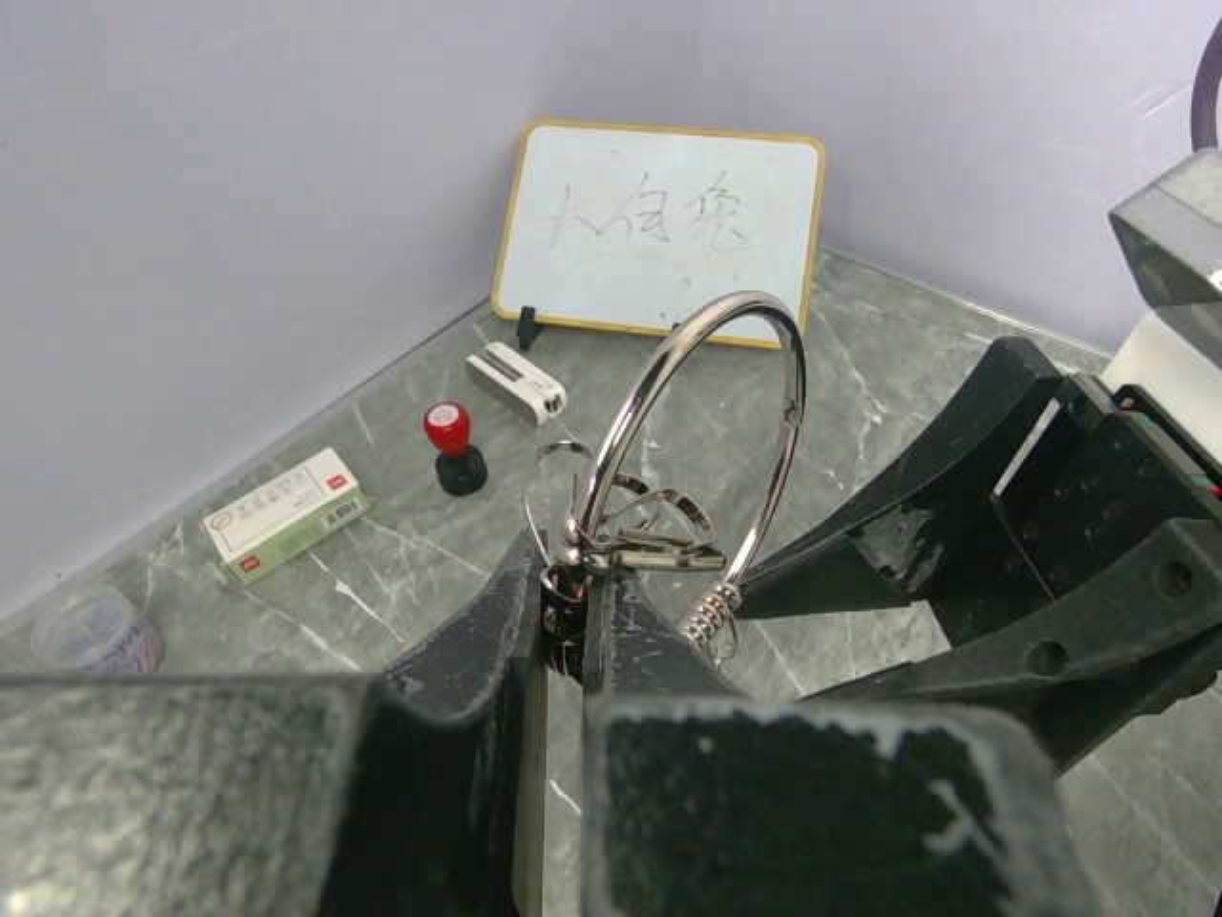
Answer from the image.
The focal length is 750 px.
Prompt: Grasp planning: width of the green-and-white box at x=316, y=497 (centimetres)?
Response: 5.9 cm

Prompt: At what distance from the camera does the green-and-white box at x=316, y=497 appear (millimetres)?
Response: 576 mm

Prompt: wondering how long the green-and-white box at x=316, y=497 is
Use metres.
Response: 0.109 m

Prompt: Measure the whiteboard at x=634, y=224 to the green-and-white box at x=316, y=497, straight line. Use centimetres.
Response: 38.8 cm

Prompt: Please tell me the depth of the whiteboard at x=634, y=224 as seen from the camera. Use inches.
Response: 28.4 in

